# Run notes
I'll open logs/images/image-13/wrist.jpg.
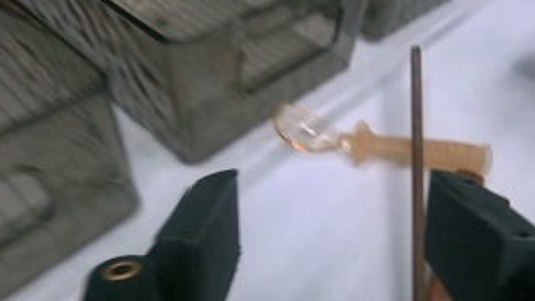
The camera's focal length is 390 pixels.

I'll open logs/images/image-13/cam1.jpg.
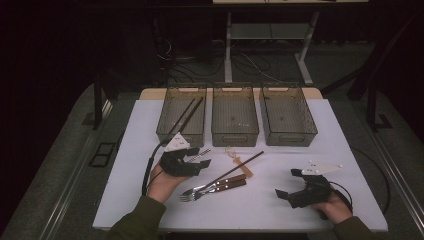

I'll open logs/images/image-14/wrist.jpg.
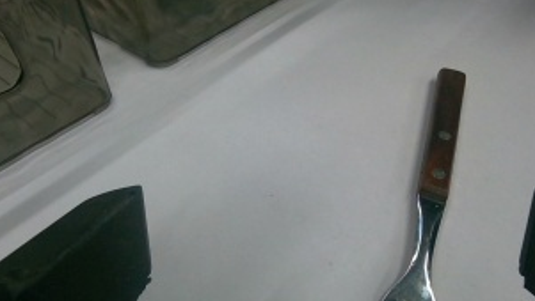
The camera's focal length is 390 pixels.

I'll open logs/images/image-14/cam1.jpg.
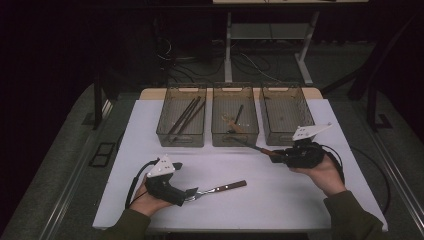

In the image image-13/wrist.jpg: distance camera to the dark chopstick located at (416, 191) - 201 mm
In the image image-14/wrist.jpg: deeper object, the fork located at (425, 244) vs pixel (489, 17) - pixel (489, 17)
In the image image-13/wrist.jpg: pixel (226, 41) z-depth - 173 mm
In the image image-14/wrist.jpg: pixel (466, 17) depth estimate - 290 mm
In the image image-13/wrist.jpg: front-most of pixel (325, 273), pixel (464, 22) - pixel (325, 273)
